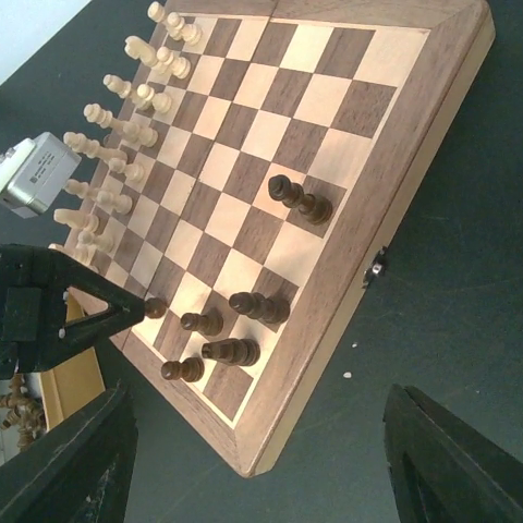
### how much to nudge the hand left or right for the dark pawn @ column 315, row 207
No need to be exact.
right 0.03 m

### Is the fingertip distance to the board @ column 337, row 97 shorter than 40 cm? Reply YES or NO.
YES

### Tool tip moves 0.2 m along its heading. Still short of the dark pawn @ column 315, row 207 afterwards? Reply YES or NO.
NO

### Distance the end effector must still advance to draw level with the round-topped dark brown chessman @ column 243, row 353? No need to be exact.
0.13 m

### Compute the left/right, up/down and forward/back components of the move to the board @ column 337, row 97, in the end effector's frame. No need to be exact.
right 0.05 m, then up 0.05 m, then forward 0.20 m

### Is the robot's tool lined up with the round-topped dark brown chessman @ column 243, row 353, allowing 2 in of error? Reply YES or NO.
NO

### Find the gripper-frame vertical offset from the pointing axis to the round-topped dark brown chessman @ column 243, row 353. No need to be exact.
down 0.08 m

